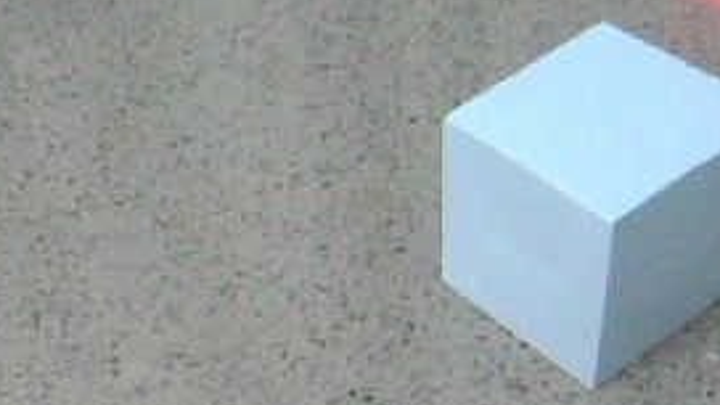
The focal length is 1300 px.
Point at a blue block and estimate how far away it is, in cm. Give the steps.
Position in the image: (610, 170)
Edge pixels: (523, 337), (666, 53)
Span in the image = √((666 − 523)² + (337 − 53)²) = 318 px
Physical span ≈ 8.4 cm
Distance = focal length × physical span / span in the image = 1300 × 8.4 / 318 = 34.3 cm
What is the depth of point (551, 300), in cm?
35.0
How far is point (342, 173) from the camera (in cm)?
43.0
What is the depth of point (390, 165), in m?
0.430
